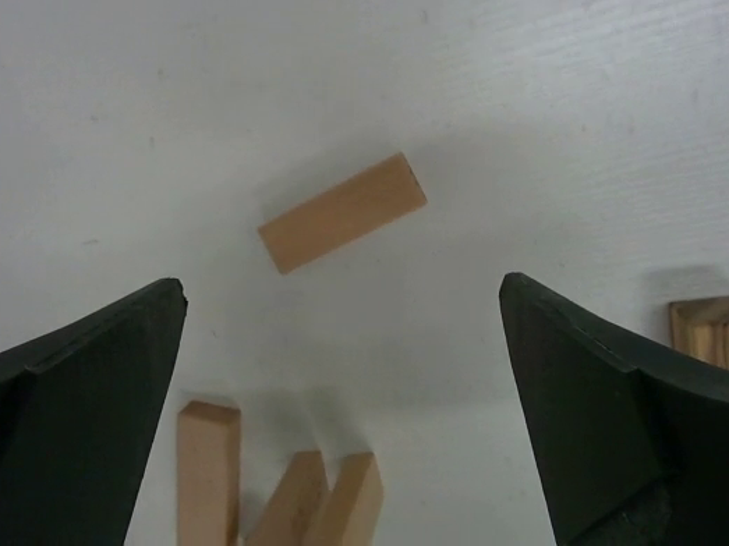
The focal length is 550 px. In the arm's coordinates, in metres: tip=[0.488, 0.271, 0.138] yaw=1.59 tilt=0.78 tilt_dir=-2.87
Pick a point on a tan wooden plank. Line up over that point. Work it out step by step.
Tan wooden plank: pixel (208, 435)
Going straight down, the gripper lands at: (405, 228)
Offset right in the image ≈ -0.099 m
Offset up in the image ≈ -0.108 m
Image right, in the arm's axes = (cos(yaw), sin(yaw)) = (cos(1.59), sin(1.59)) = (-0.019, 1.000)
Image up, in the arm's axes = (-sin(yaw), cos(yaw)) = (-1.000, -0.019)
Move = offset right × image right + offset up × image up = -0.099 × (-0.019, 1.000) + (-0.108) × (-1.000, -0.019) = (0.110, -0.097) m
Goal = tip + move = (0.488, 0.271) + (0.110, -0.097) = (0.598, 0.174) m
Distance to move = √(0.110² + (-0.097)²) = 0.147 m
Lined up before moving (within 0.02 m)? 0.147 ≥ 0.02, so no
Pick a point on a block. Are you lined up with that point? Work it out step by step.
Block: pixel (381, 194)
Going straight down, the gripper lands at: (405, 228)
Offset right in the image ≈ -0.008 m
Offset up in the image ≈ 0.016 m
Image right, in the arm's axes = (cos(yaw), sin(yaw)) = (cos(1.59), sin(1.59)) = (-0.019, 1.000)
Image up, in the arm's axes = (-sin(yaw), cos(yaw)) = (-1.000, -0.019)
Move = offset right × image right + offset up × image up = -0.008 × (-0.019, 1.000) + 0.016 × (-1.000, -0.019) = (-0.016, -0.008) m
Goal = tip + move = (0.488, 0.271) + (-0.016, -0.008) = (0.472, 0.263) m
Distance to move = √((-0.016)² + (-0.008)²) = 0.018 m
Lined up (within 0.02 m)? 0.018 < 0.02, so yes
